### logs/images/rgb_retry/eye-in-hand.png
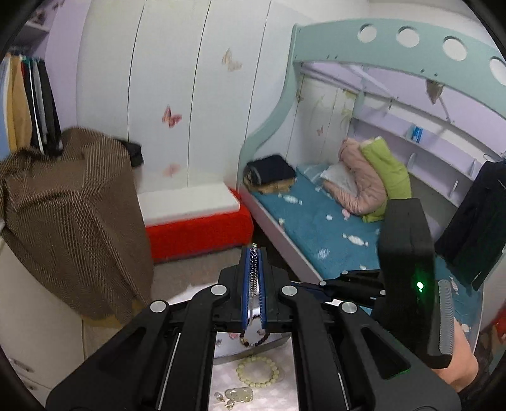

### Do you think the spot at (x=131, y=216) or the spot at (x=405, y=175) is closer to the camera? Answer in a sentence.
The spot at (x=131, y=216) is closer to the camera.

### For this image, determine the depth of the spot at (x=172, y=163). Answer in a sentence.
That's 1.19 meters.

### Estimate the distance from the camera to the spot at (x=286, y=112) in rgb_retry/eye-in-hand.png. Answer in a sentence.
It's 1.32 meters away.

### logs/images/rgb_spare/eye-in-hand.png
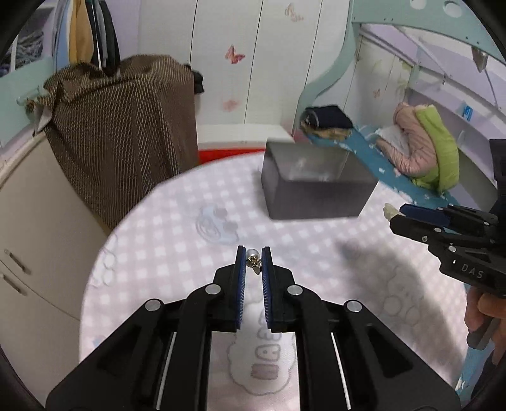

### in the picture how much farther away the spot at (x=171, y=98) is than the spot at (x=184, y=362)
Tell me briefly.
Just about 0.49 meters.

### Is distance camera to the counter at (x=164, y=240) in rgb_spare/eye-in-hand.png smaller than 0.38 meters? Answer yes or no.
Yes

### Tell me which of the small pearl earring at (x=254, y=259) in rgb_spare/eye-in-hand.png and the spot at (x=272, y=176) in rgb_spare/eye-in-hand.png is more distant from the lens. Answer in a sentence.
I'd go with the spot at (x=272, y=176) in rgb_spare/eye-in-hand.png.

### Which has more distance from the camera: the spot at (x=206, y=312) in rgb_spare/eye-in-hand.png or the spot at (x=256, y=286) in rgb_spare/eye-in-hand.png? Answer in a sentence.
The more distant is the spot at (x=256, y=286) in rgb_spare/eye-in-hand.png.

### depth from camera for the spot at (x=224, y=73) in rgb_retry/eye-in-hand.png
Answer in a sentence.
I'd say 1.01 meters.

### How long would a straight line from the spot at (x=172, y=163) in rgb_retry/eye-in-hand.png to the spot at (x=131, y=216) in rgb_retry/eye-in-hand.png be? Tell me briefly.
Looks like 0.57 meters.

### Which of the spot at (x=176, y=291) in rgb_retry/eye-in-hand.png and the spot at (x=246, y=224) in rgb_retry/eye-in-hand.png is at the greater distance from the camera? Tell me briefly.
Farther: the spot at (x=246, y=224) in rgb_retry/eye-in-hand.png

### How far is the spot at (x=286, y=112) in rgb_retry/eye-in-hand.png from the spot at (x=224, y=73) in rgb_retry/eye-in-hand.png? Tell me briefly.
Somewhere around 0.55 meters.

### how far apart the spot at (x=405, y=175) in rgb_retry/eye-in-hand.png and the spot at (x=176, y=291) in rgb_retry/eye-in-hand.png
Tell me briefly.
Looks like 1.75 meters.

